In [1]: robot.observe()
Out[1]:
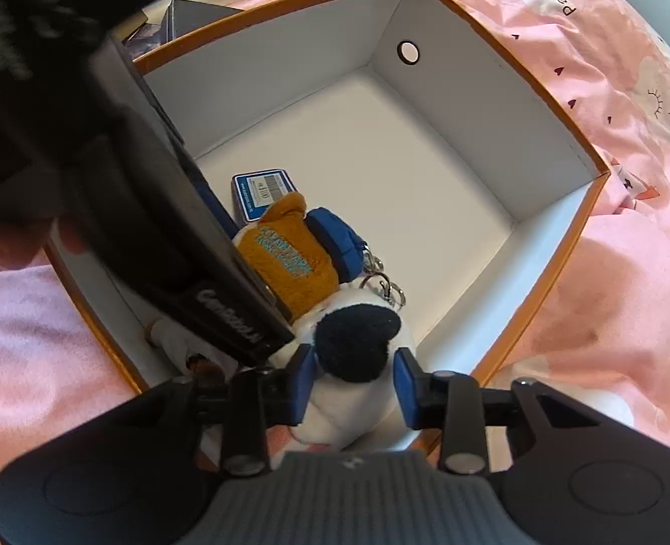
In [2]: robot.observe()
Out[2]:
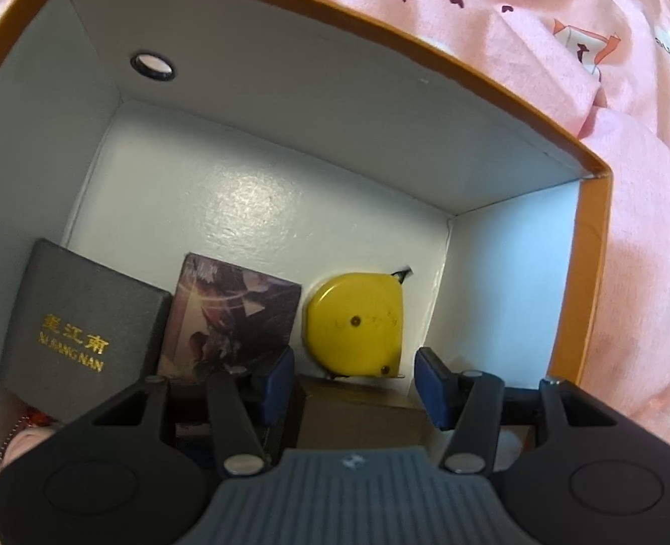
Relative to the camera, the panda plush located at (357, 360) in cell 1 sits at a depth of 0.153 m.
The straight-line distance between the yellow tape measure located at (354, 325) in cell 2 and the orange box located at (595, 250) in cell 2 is 0.114 m.
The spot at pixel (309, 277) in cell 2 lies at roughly 0.194 m from the camera.
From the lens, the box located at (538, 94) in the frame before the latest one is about 0.222 m away.
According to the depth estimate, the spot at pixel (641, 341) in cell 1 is 0.206 m from the camera.
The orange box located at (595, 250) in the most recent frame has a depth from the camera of 0.105 m.
